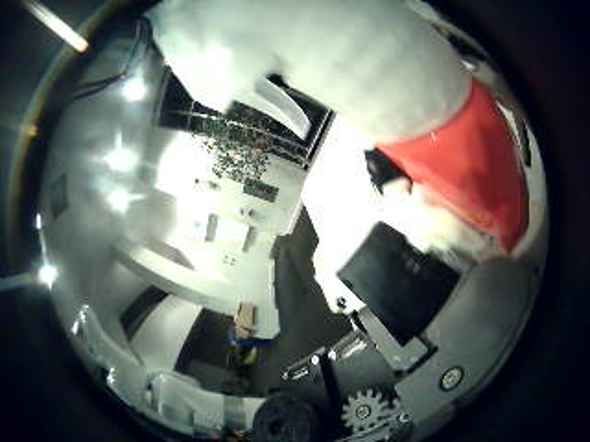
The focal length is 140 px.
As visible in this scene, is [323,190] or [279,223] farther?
[279,223]

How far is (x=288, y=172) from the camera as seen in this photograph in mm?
3158

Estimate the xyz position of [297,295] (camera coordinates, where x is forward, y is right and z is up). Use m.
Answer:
(2.018, 0.085, -1.211)

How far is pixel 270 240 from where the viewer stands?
414.1 cm

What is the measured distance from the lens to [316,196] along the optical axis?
735 mm

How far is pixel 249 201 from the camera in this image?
10.771ft

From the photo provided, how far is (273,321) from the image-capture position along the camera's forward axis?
90.56 inches

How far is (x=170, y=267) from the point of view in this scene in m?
2.541

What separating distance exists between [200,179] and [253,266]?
2.819 meters

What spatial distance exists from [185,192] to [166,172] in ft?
2.469

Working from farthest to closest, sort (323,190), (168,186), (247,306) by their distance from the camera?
(168,186), (247,306), (323,190)

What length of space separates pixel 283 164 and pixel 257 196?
941 millimetres

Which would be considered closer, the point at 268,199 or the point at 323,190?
the point at 323,190

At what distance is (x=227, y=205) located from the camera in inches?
127.91

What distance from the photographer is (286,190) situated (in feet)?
10.797

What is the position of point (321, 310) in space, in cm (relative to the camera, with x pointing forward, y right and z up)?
(134.4, 32.1, -101.0)

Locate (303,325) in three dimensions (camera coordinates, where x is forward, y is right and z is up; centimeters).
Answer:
(154.6, 14.3, -139.7)

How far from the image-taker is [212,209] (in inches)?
127.70

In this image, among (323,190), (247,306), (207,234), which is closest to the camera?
(323,190)

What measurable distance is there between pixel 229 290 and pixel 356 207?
3238mm

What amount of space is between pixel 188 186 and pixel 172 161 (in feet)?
2.634

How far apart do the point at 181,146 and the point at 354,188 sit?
151.65 inches

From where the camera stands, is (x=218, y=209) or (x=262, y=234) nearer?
(x=218, y=209)
